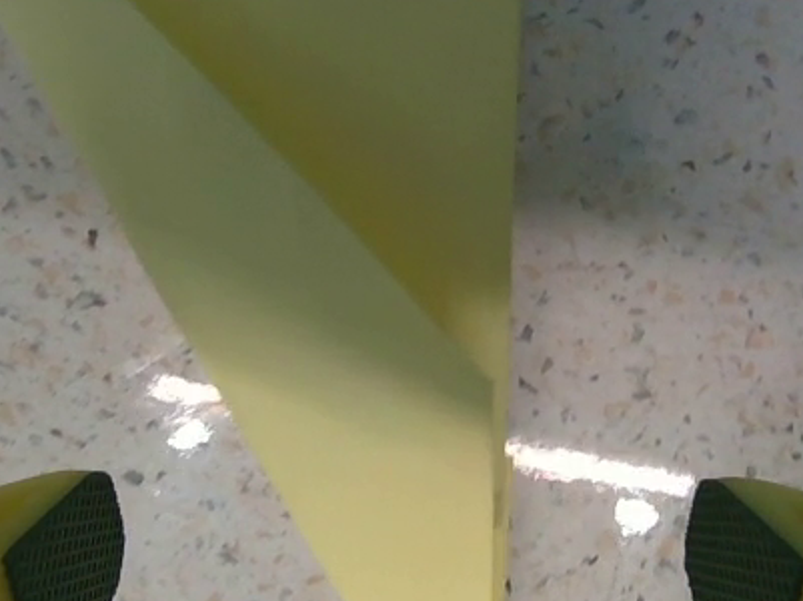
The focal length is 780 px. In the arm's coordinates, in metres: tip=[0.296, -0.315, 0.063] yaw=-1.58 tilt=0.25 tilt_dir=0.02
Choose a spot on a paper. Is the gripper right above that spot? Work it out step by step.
Paper: pixel (275, 65)
Going straight down, the gripper lands at: (406, 357)
Offset right in the picture ≈ -0.021 m
Offset up in the picture ≈ 0.052 m
Picture right, in the arm's axes = (cos(yaw), sin(yaw)) = (cos(-1.58), sin(-1.58)) = (-0.009, -1.000)
Picture up, in the arm's axes = (-sin(yaw), cos(yaw)) = (1.000, -0.009)
Move = offset right × picture right + offset up × picture up = -0.021 × (-0.009, -1.000) + 0.052 × (1.000, -0.009) = (0.052, 0.021) m
Target = tip + move = (0.296, -0.315) + (0.052, 0.021) = (0.348, -0.294) m
Distance to move = √(0.052² + 0.021²) = 0.056 m
Lined up (within 0.02 m)? 0.056 ≥ 0.02, so no
